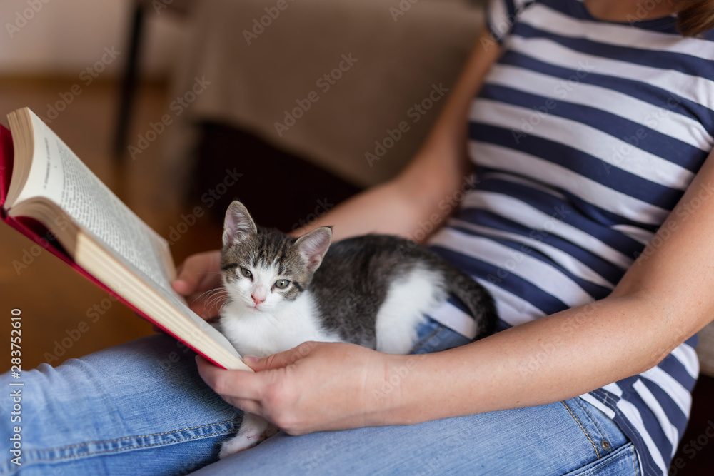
The estimated depth of the tabby and white kitten @ (330, 293) from the camera is 63 cm.
